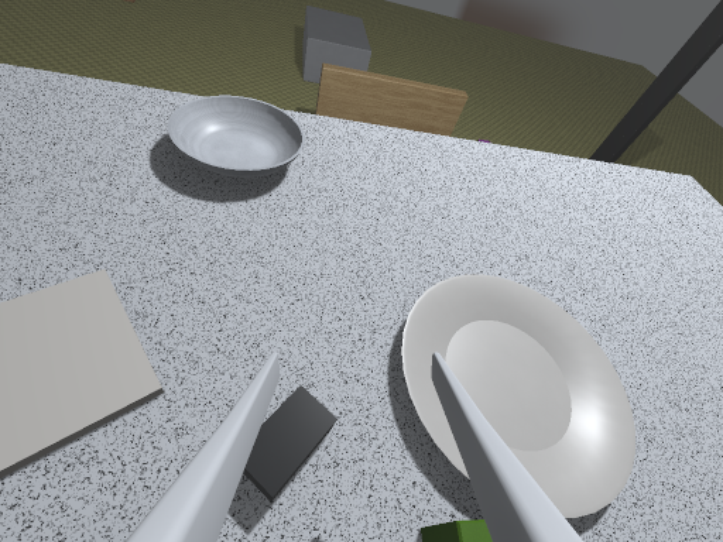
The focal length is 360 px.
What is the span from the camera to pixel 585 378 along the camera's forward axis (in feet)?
0.995

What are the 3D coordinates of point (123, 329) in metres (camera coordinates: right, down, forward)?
(-0.160, 0.039, 0.243)

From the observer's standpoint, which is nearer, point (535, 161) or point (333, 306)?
point (333, 306)

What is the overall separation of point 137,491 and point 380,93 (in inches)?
72.78

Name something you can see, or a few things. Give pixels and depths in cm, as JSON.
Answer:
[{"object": "plate", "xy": [524, 386], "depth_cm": 29.3}, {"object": "bowl", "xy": [236, 136], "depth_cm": 40.9}, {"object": "block", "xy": [287, 442], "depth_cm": 21.0}, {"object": "tile", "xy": [67, 367], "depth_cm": 22.1}]

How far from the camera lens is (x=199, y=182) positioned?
14.01 inches

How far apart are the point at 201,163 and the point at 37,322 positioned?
0.578 feet

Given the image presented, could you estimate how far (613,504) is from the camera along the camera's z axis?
0.254 meters

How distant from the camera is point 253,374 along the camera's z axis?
25.2cm

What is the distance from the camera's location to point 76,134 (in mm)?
358

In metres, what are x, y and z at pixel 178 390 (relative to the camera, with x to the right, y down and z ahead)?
(-0.119, 0.078, 0.235)

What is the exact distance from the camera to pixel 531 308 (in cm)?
33.6

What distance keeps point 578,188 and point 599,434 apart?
37.6 cm

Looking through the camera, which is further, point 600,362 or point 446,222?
point 446,222

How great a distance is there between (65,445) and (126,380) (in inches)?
1.67

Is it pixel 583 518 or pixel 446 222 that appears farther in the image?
pixel 446 222

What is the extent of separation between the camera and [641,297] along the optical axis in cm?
40.4

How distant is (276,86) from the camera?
7.159 ft
